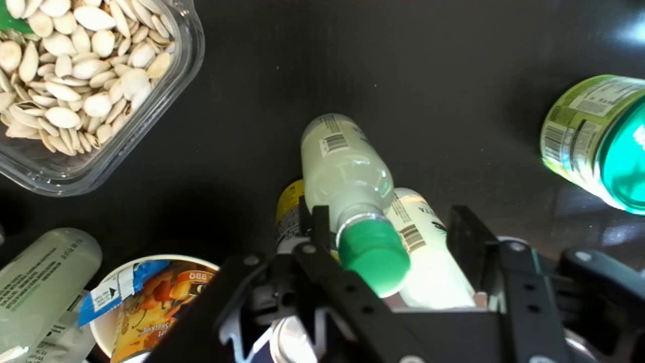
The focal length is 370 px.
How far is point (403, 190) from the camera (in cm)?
29.7
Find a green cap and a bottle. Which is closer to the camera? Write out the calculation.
Green cap: at (373, 253), depth ≈ 13.5 cm
Bottle: at (345, 173), depth ≈ 18.2 cm
Depths: 13.5 < 18.2
Closer: green cap
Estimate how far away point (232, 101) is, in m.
0.27
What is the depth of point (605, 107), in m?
0.24
